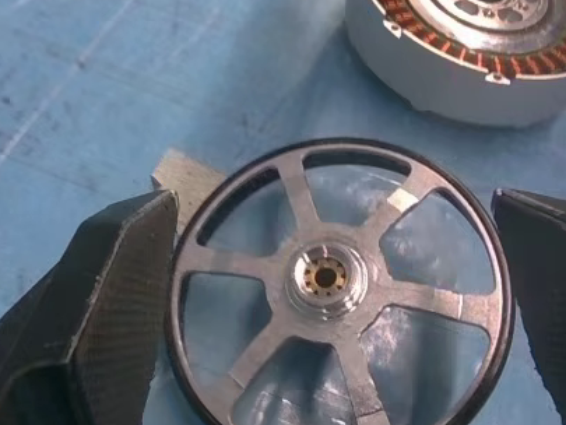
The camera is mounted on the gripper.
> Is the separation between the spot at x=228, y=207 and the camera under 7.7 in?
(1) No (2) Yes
(2)
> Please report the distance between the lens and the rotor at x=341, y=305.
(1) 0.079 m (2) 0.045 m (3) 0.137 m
(3)
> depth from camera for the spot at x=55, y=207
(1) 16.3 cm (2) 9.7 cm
(1)
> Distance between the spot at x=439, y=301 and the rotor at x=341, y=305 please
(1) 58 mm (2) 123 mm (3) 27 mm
(3)
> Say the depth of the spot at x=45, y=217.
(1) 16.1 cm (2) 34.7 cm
(1)
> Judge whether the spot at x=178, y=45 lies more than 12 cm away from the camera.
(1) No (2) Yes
(2)
